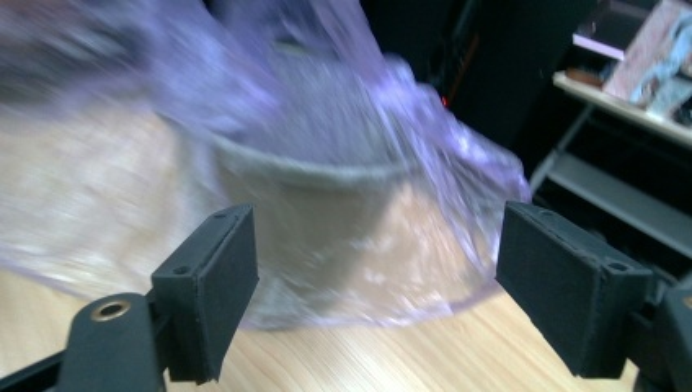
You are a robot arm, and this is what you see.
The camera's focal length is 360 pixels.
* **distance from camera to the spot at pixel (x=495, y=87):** 68.1 inches
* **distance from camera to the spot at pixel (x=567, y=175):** 68.6 inches
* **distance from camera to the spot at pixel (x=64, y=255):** 12.4 inches
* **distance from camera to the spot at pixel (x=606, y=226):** 73.9 inches
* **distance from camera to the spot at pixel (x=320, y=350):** 12.8 inches
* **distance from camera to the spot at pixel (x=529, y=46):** 60.2 inches
